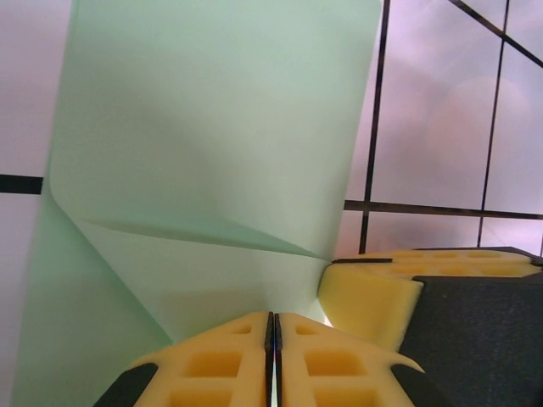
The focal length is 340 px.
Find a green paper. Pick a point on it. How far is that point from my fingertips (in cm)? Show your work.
Where the fingertips would meet: pixel (274, 327), depth ≈ 9.4 cm
Green paper: pixel (204, 131), depth ≈ 9.6 cm
Ahead = object depth − fingertip depth = 9.6 − 9.4 = 0.2 cm
Right of the fingertips ≈ -2.0 cm
Down from the fingertips ≈ -5.5 cm
Total distance = √(ahead² + right² + down²) = √(0.2² + (-2.0)² + (-5.5)²) = 5.9 cm
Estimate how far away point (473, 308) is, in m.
0.09
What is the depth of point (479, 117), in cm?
18.1
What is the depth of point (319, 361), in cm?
7.1
